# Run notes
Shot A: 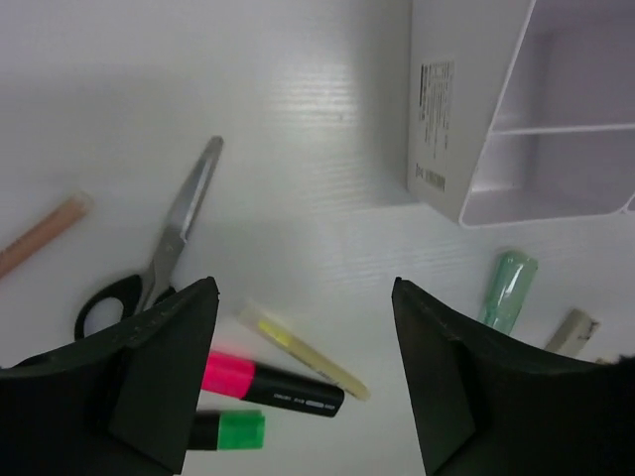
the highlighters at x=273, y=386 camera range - 26.2 centimetres
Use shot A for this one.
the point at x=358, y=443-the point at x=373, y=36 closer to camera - the point at x=373, y=36
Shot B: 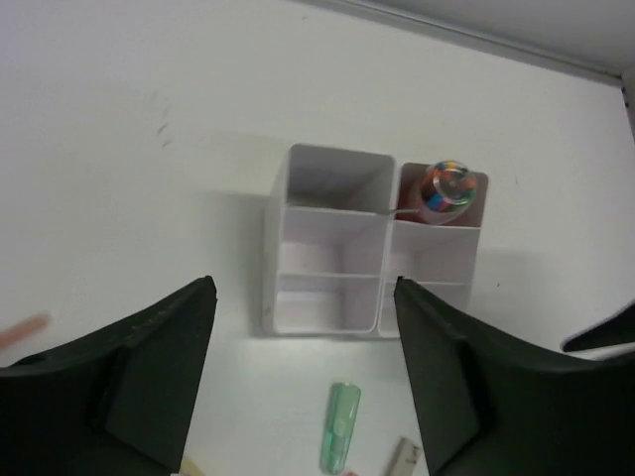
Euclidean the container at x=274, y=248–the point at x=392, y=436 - 23.9 centimetres
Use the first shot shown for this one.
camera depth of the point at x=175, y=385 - 10.6 centimetres
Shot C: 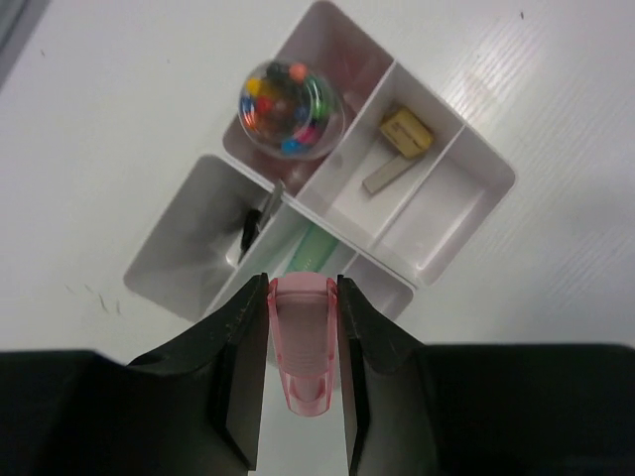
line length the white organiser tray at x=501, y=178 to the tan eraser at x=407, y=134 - 7.0 centimetres
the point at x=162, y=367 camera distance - 6.5 centimetres
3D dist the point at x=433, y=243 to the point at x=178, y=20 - 29.9 centimetres
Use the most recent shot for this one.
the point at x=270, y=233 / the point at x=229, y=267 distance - 11.6 centimetres
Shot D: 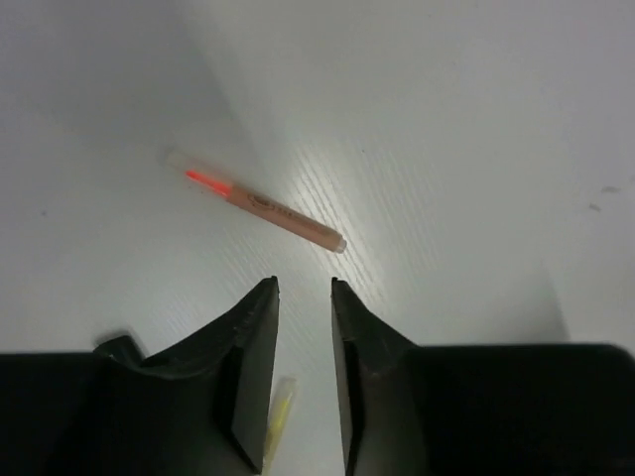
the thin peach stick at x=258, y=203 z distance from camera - 23.3 centimetres
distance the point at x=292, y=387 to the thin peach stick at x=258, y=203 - 14.2 centimetres
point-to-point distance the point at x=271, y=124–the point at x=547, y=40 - 18.3 centimetres
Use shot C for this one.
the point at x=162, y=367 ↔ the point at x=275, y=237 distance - 19.5 centimetres
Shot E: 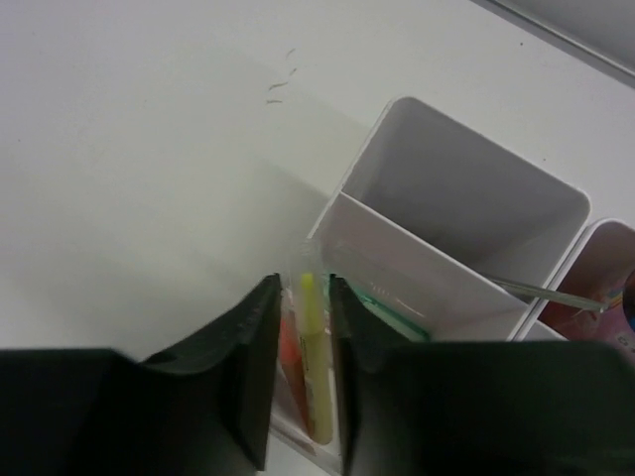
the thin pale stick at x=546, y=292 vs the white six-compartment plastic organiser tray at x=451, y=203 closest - the thin pale stick
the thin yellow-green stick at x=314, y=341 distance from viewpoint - 15.8 centimetres
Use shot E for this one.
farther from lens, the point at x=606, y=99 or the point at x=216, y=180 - the point at x=606, y=99
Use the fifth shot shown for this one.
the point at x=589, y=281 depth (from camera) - 16.7 centimetres
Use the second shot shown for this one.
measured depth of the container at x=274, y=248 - 33.6 centimetres
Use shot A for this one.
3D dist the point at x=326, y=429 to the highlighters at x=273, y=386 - 7.2 centimetres
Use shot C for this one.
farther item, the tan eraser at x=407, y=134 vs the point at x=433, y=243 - the point at x=433, y=243
